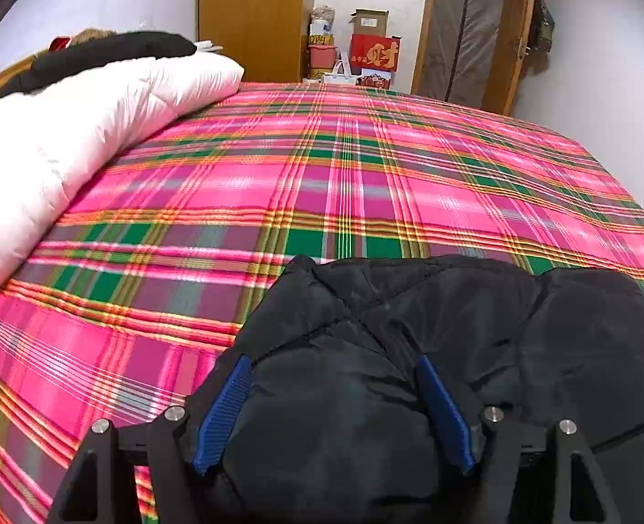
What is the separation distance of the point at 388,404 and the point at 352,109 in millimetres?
677

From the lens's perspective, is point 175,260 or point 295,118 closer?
point 175,260

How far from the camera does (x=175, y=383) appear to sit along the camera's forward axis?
6.43 inches

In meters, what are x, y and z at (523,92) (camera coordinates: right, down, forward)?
(1.742, -1.546, 1.638)

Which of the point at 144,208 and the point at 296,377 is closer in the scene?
the point at 296,377

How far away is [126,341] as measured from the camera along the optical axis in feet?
0.590

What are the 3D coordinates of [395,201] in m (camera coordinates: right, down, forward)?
(0.085, -0.072, 0.317)

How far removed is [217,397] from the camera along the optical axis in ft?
0.253

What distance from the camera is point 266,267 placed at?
0.238 metres

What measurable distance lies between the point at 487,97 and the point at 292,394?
2960mm

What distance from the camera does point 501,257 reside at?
25.9cm

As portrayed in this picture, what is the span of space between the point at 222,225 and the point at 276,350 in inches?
7.46

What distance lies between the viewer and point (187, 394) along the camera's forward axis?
15.9cm

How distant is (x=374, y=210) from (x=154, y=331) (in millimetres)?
247

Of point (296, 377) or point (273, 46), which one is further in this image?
point (273, 46)

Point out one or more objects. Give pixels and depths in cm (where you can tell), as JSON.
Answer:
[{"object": "brown wooden cupboard", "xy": [254, 18]}, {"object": "white puffy quilt", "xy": [62, 136]}, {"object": "red box", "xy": [375, 52], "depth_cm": 177.3}]

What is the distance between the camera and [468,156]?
1.522 ft

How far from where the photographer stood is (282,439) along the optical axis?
0.087 meters
